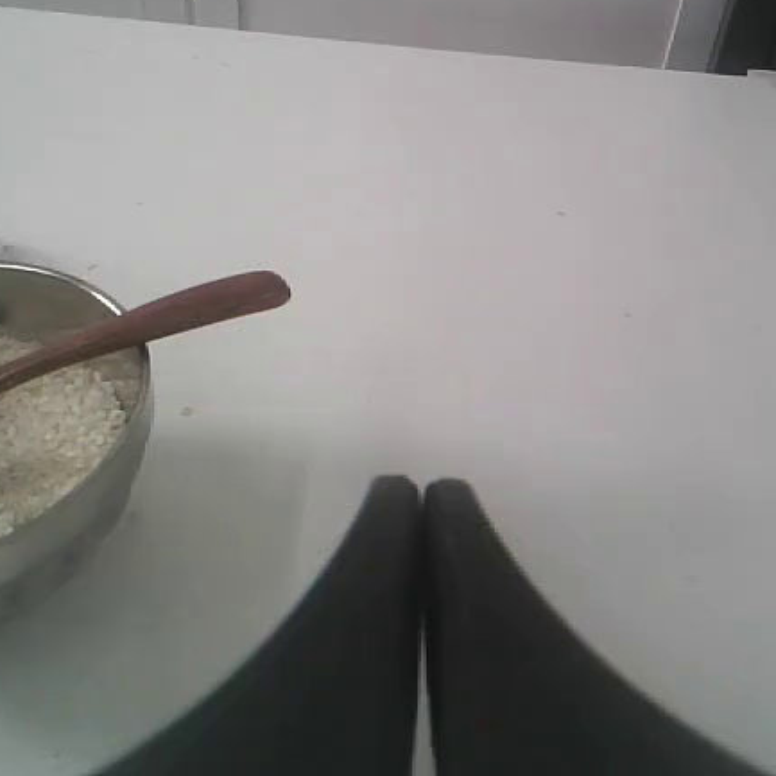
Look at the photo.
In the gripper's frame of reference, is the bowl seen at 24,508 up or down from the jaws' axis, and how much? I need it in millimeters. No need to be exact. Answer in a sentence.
The gripper's vertical error to the bowl seen at 24,508, expressed in its own frame, is 76 mm down.
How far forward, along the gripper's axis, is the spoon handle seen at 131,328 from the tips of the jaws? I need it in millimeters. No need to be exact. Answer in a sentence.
To be level with the spoon handle seen at 131,328, the gripper must still advance 167 mm.
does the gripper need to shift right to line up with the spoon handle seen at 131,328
No.
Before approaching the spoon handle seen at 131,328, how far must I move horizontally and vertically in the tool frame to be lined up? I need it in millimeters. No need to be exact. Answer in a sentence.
The alignment correction needed for the spoon handle seen at 131,328 in the gripper's own frame is 90 mm left and 36 mm down.
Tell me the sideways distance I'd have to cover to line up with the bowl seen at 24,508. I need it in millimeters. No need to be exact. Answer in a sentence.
Centering the tool tip on the bowl seen at 24,508 calls for a sideways translation of 113 mm left.
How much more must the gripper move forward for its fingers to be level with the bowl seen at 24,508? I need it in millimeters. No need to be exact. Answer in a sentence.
The approach depth from the fingertips to the bowl seen at 24,508 is about 125 mm.
